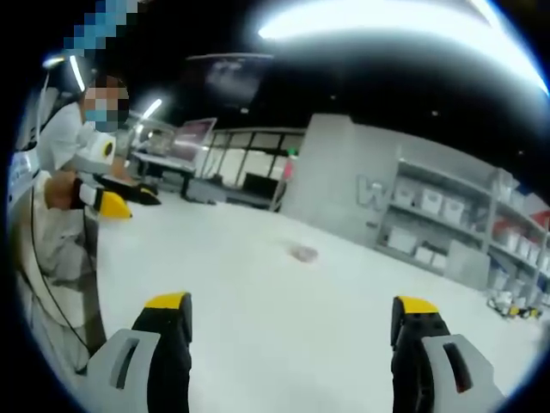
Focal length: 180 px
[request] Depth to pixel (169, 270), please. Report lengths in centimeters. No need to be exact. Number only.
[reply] 19
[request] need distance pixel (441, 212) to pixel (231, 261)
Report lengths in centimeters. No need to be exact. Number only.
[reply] 229
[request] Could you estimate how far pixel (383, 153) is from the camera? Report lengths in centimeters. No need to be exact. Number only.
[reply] 253
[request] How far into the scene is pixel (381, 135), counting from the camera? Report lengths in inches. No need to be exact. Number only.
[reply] 101
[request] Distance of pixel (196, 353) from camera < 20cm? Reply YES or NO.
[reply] YES
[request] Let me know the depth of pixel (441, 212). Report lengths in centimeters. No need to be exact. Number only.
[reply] 157
